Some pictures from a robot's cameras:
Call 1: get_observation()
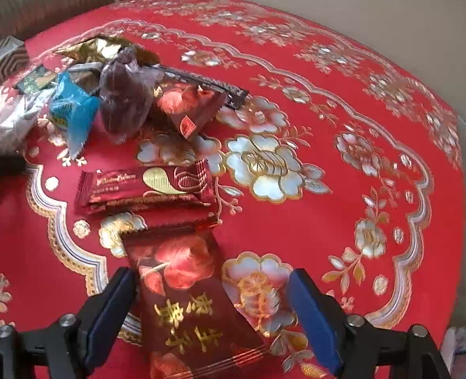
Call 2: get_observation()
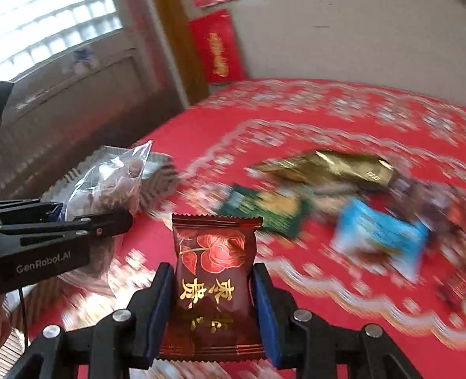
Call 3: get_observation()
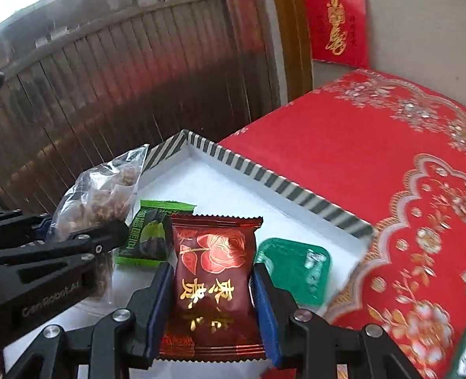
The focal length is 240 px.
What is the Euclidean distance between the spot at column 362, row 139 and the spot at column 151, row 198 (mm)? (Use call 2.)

330 millimetres

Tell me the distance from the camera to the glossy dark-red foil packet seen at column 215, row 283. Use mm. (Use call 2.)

102 millimetres

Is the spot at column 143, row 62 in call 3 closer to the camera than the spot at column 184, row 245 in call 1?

no

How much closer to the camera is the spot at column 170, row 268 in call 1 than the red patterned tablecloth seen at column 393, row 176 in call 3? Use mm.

117 millimetres

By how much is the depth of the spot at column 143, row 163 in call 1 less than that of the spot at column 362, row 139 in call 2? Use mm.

181 millimetres

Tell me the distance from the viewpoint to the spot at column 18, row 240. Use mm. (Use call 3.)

116 millimetres

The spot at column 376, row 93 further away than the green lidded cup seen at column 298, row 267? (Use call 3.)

yes

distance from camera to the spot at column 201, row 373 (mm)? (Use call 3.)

122 millimetres

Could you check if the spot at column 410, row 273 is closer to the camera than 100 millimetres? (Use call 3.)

no

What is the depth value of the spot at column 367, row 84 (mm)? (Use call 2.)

538 millimetres

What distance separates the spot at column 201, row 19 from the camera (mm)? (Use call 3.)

420 millimetres

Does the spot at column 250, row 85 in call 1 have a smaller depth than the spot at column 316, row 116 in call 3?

yes

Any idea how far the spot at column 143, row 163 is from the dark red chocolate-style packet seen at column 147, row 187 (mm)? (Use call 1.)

32 millimetres

